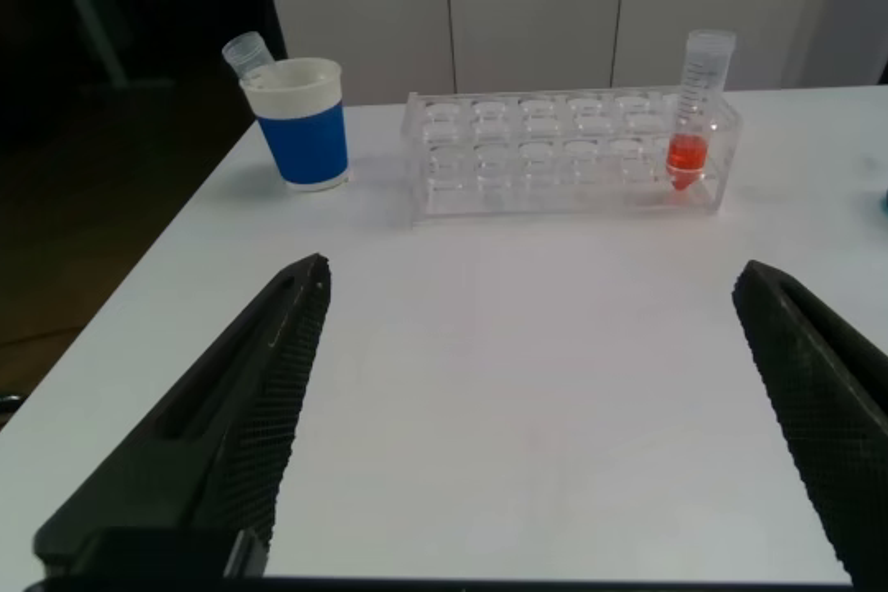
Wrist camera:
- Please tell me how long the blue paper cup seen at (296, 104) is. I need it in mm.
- 110 mm
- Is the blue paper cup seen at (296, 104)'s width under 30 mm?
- no
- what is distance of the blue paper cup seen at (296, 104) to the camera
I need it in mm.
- 403 mm
